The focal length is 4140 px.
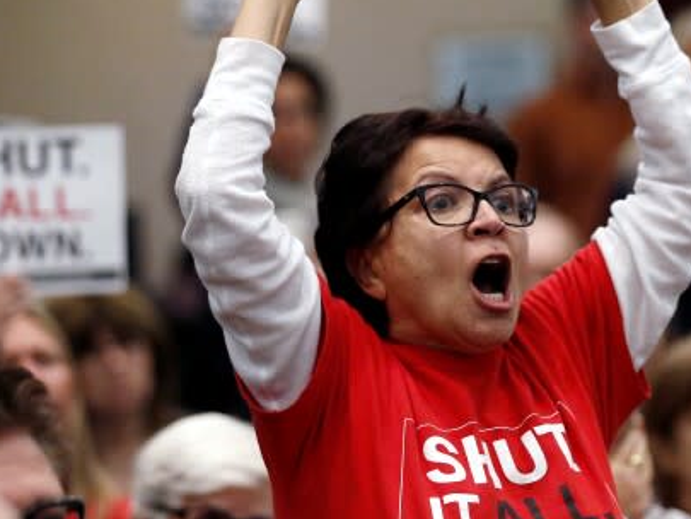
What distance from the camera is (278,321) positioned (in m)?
5.24

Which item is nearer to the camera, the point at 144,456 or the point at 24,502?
the point at 24,502

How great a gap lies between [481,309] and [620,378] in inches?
18.2

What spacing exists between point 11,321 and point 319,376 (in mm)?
3892

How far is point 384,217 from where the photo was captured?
5669 mm

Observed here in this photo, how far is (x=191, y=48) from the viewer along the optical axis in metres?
15.0

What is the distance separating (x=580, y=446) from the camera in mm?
5564

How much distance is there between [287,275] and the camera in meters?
5.27

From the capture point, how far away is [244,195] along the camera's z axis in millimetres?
5209

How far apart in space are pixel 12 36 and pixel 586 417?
877 centimetres

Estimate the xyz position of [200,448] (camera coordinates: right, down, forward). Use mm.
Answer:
(-257, 334, 7339)

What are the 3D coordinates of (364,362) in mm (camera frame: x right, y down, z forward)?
(25, 137, 5477)

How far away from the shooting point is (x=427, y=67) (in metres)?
15.7

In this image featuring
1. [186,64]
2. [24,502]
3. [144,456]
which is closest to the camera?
[24,502]

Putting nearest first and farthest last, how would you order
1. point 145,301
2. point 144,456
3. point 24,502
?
1. point 24,502
2. point 144,456
3. point 145,301

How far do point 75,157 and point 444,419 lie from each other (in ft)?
12.2

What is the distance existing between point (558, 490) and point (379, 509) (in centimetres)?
27

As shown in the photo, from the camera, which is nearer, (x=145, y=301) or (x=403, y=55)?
(x=145, y=301)

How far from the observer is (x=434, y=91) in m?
15.7

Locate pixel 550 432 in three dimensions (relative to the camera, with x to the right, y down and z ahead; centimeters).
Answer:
(27, 23, 553)

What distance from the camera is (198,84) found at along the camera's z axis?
534 inches

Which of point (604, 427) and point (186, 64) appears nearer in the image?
point (604, 427)

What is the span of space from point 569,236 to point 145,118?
13.4 feet
